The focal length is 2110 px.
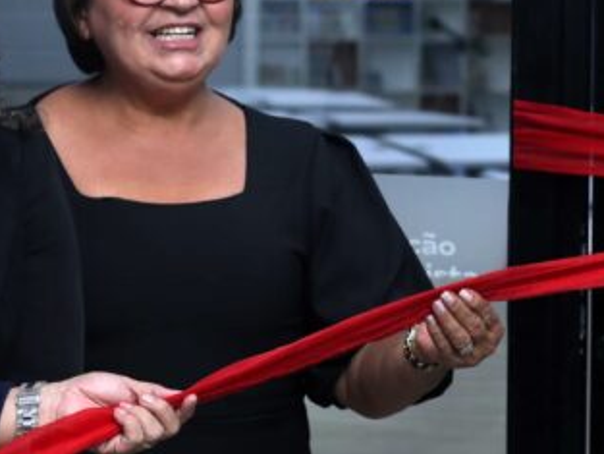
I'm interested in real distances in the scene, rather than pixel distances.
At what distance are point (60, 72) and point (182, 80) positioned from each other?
0.53m

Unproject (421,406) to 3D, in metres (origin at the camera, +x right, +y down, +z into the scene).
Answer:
(0.20, 0.30, 3.47)

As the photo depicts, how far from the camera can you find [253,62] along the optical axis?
138 inches

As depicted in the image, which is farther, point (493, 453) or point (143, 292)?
point (493, 453)

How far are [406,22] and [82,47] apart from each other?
61 cm

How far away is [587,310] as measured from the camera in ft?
10.9

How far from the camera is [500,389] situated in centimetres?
340

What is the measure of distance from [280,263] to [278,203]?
0.29 ft

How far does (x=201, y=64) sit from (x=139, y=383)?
50cm

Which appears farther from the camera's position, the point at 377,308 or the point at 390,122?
the point at 390,122

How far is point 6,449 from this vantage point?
2.54m

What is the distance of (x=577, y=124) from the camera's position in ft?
10.6

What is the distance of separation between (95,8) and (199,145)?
238mm

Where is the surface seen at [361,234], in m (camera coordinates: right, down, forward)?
(0.08, 0.01, 3.00)

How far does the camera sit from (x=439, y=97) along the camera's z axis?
3.43m

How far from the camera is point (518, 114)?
3.29m

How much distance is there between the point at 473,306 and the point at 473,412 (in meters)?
0.66

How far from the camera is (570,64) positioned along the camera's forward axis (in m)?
3.28

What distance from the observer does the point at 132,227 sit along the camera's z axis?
2911 mm

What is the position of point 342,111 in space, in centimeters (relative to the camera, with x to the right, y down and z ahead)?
(7, -19, 349)
